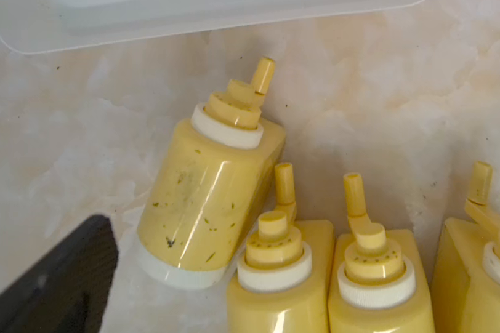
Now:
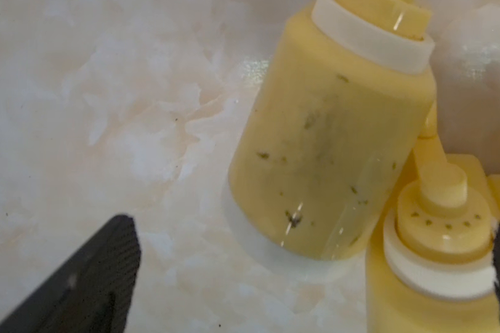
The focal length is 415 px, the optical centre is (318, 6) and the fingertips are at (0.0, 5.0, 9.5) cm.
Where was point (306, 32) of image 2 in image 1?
[182, 128]
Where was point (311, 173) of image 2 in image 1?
[180, 210]
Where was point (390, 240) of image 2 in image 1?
[240, 265]
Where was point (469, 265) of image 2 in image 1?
[283, 268]
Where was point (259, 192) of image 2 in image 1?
[152, 228]
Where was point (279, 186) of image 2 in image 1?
[163, 221]
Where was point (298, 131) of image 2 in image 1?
[174, 185]
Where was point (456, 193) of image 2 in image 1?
[278, 226]
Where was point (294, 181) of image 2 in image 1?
[171, 217]
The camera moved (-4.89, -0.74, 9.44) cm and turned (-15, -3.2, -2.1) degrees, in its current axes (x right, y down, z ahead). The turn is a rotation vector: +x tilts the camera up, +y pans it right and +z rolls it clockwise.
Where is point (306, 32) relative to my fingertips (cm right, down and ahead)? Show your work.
Same point in image 1: (182, 128)
Lens distortion: small
Corrected for the turn = (182, 128) rotated by (15, 3.2, 2.1) degrees = (210, 11)
Disparity in x = 210 − 306 = -96 px
Pixels from centre = 210 − 318 = -108 px
Depth = (focal length × move right − pixels from centre × move ahead) ÷ disparity = (415 × (-4.89) − (-108) × 9.44) ÷ (-96) = (-2029.35 − (-1019.52)) ÷ (-96) = -1009.83 ÷ (-96) = 10.5 cm
Right of the camera = (x − centre x) × depth ÷ focal length = (306 − 318) × 10.5 ÷ 415 = -0.3 cm
Down from the camera = (y − centre y) × depth ÷ focal length = (32 − 6) × 10.5 ÷ 415 = 0.7 cm
Offset = (right, down, depth) − fingertips = (-0.3, 0.7, 10.5) − (0.0, 5.0, 9.5) = (-0.3, -4.3, 1.0) cm
Between the fingers? no
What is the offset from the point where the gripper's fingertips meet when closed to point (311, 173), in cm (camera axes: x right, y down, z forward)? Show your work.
Same point in image 1: (180, 210)
Lens distortion: small
Corrected for the turn = (180, 210) rotated by (15, 3.2, 2.1) degrees = (211, 82)
Disparity in x = 211 − 311 = -100 px
Pixels from centre = 211 − 318 = -107 px
Depth = (focal length × move right − pixels from centre × move ahead) ÷ disparity = (415 × (-4.89) − (-107) × 9.44) ÷ (-100) = (-2029.35 − (-1010.08)) ÷ (-100) = -1019.27 ÷ (-100) = 10.2 cm
Right of the camera ≈ -0.2 cm
Down from the camera ≈ 3.9 cm
Offset = (right, down, depth) − fingertips = (-0.2, 3.9, 10.2) − (0.0, 5.0, 9.5) = (-0.2, -1.1, 0.7) cm
Between the fingers? maybe
